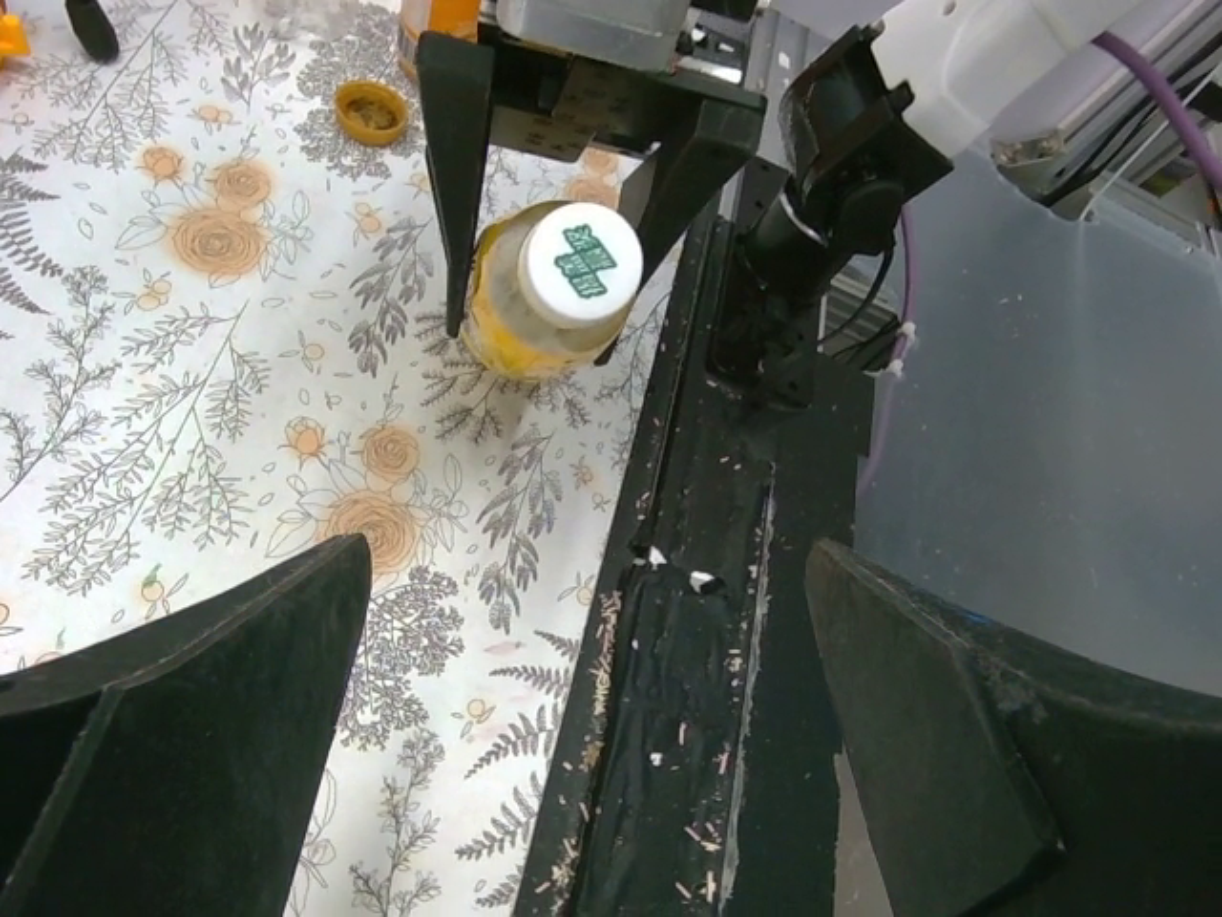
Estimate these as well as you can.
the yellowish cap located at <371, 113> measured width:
40 mm
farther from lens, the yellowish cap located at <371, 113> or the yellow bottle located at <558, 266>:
the yellowish cap
